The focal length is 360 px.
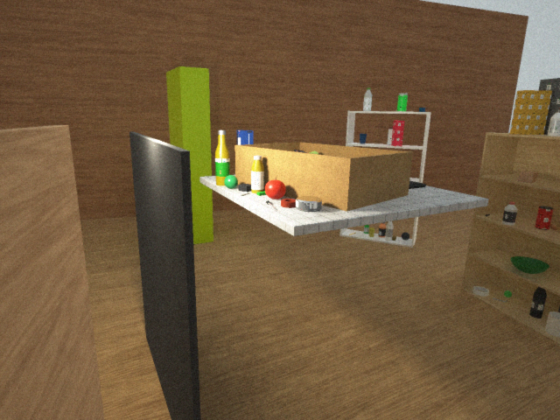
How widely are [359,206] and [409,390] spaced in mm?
864

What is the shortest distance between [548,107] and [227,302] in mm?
2100

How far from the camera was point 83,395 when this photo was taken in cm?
48.5

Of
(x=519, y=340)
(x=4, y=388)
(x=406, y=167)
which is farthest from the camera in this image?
(x=519, y=340)

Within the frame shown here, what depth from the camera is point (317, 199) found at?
1171mm

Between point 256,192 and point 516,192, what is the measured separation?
5.889ft

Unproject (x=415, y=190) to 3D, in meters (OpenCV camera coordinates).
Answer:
(0.574, -0.084, 1.546)

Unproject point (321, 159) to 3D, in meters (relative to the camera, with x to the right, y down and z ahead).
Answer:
(0.139, -0.168, 1.219)

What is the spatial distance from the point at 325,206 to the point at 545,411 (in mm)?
1206

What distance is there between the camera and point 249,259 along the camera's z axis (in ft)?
9.396

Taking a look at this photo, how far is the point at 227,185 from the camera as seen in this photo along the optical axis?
1470 millimetres

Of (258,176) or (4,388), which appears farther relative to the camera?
(258,176)

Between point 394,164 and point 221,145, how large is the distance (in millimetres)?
695

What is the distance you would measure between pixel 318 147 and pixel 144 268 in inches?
37.71

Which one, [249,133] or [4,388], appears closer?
[4,388]

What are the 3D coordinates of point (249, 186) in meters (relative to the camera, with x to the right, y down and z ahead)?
(-0.120, -0.092, 1.447)

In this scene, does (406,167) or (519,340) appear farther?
(519,340)

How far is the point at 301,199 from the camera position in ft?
3.866

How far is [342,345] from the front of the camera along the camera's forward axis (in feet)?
5.939

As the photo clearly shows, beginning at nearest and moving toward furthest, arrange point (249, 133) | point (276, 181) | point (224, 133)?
point (276, 181) → point (224, 133) → point (249, 133)

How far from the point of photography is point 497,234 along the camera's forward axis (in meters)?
2.386

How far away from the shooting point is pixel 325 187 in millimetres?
1227

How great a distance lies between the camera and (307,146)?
1773 mm
